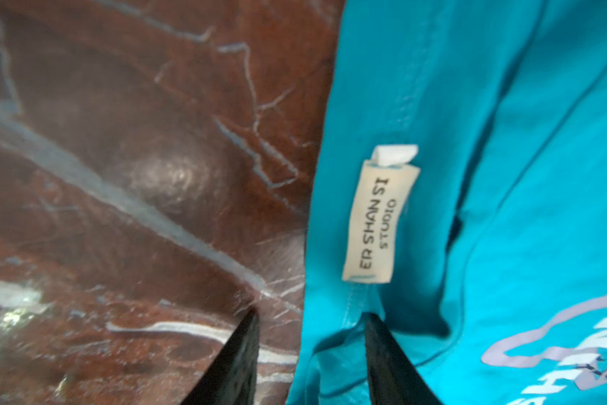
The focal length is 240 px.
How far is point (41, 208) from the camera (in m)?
0.063
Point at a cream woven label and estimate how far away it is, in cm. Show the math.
Pixel: (378, 223)
Opposite edges: (350, 215), (396, 227)
Span in the image = √((396 − 350)² + (227 − 215)²) = 48 px
Physical span ≈ 1.5 cm
Depth = focal length × physical span / span in the image = 240 × 1.5 / 48 = 7.5 cm
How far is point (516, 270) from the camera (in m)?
0.087
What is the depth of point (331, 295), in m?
0.089
